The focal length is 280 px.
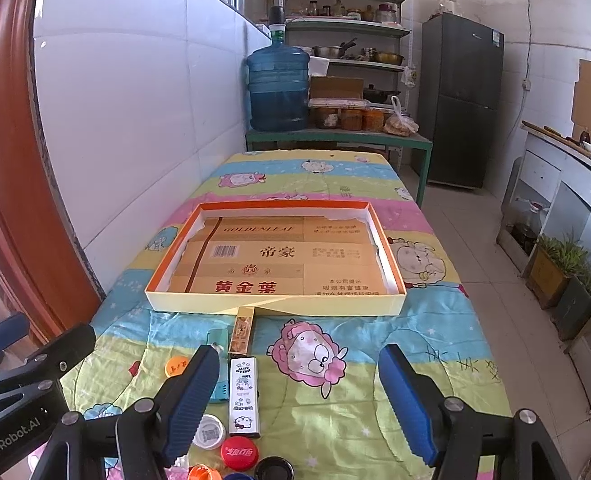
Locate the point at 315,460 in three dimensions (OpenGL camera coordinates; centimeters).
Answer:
(1.6, -17.1, -16.5)

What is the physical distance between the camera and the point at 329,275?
35.3 centimetres

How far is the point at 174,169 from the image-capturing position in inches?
21.55

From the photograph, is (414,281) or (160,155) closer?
(414,281)

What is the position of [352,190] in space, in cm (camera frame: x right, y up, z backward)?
(12.4, 11.1, -59.6)

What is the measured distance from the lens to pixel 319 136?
43.94 inches

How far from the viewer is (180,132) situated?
55.7 centimetres

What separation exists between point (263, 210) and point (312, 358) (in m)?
0.290

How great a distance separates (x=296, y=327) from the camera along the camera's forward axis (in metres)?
0.279

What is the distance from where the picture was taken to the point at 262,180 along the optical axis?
0.654 m

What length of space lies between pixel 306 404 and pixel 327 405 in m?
0.019

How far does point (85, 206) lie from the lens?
297 millimetres

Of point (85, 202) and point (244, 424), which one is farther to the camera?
point (85, 202)

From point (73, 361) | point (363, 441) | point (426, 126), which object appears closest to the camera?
point (73, 361)

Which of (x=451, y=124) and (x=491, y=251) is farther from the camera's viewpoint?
(x=451, y=124)

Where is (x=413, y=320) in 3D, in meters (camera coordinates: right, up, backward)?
(0.136, -0.090, -0.287)

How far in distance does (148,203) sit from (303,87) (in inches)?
35.79

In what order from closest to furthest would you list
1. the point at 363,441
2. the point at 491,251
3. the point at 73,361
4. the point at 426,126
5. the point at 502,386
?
the point at 73,361 → the point at 363,441 → the point at 502,386 → the point at 491,251 → the point at 426,126

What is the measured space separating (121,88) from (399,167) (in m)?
2.355

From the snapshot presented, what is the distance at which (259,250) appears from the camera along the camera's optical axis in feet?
1.290

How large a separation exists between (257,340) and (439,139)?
7.052 feet

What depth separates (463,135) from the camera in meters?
1.792

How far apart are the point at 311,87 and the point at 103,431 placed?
1.320 metres
